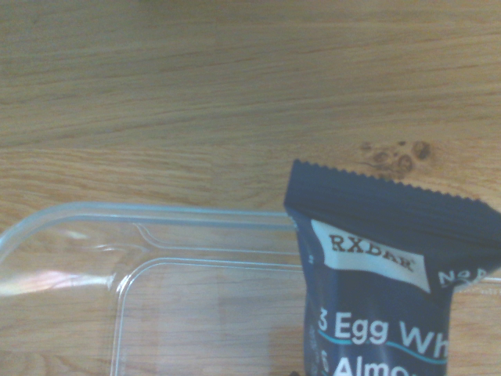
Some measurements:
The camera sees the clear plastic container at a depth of 23.3 centimeters.
